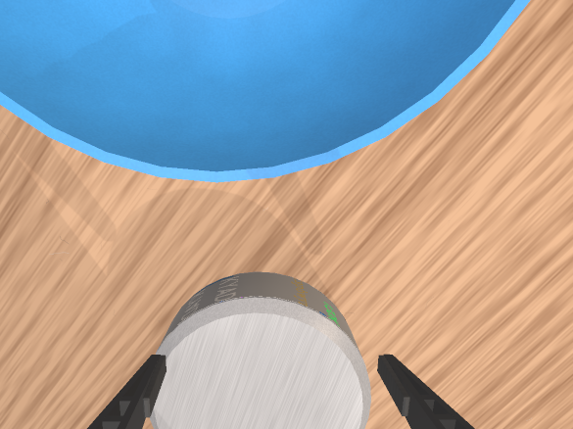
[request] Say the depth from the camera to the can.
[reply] 142mm or so.
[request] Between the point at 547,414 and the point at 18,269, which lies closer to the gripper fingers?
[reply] Closest is the point at 18,269.
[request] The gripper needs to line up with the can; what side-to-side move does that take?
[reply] About 4mm to the left, I think.
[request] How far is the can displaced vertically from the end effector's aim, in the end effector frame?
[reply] Target offset 6mm down.
